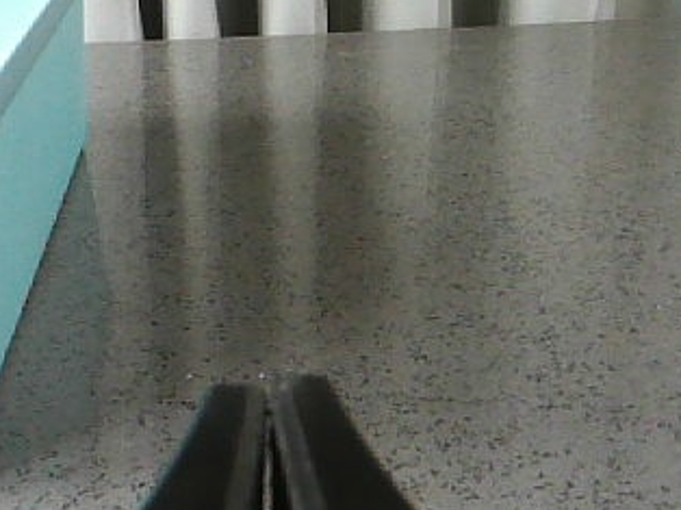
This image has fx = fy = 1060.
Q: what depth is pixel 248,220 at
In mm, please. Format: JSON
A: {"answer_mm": 488}
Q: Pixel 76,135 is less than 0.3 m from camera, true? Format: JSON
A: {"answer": false}
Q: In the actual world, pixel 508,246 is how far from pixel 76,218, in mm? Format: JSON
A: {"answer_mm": 199}
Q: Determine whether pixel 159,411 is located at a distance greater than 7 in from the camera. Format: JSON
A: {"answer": true}
